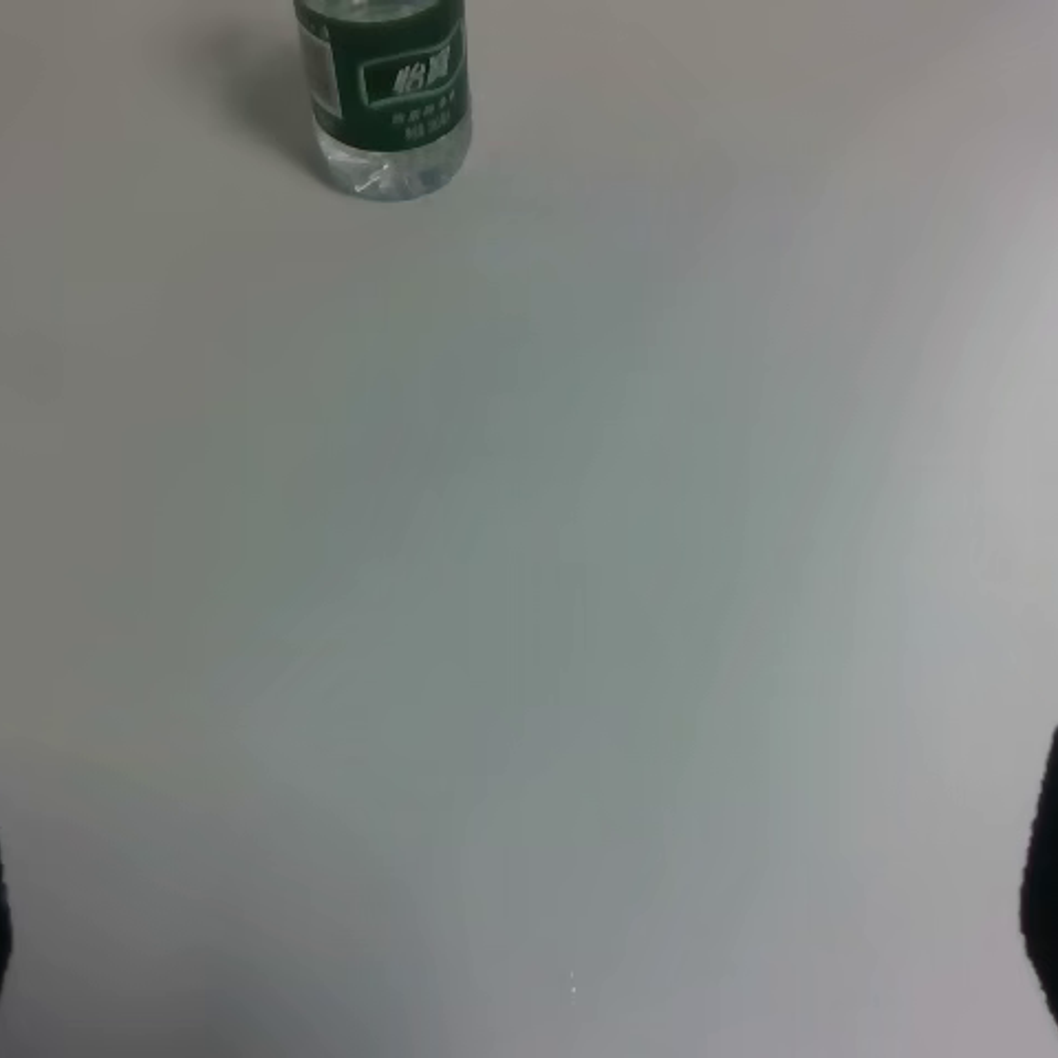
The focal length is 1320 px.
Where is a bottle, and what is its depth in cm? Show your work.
Pixel: (382, 87)
Opposite edges: (309, 100), (470, 100)
Apparent size = 470 - 309 = 161 px
Real size: about 5.8 cm
Distance = focal length * real size / apparent size = 1320 * 5.8 / 161 = 47.6 cm
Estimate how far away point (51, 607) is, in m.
0.391
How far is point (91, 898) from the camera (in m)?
0.338
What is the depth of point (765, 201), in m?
0.486
